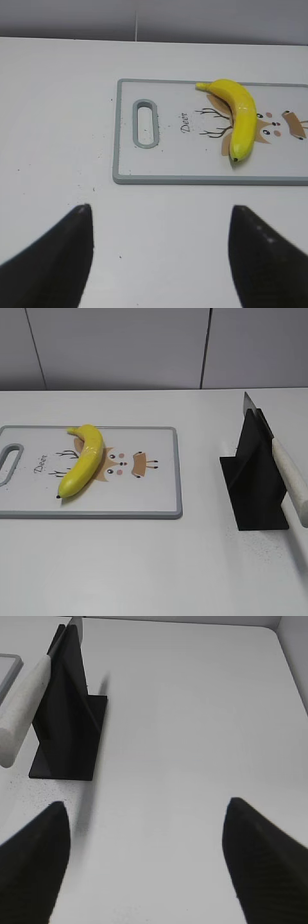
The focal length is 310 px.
The black knife stand at pixel x=70, y=712 sideways from the fingers: how far, in metres?
Answer: left 0.090
Range to the black knife stand at pixel x=70, y=712, in metres? Leave out the unit.
Answer: 0.385
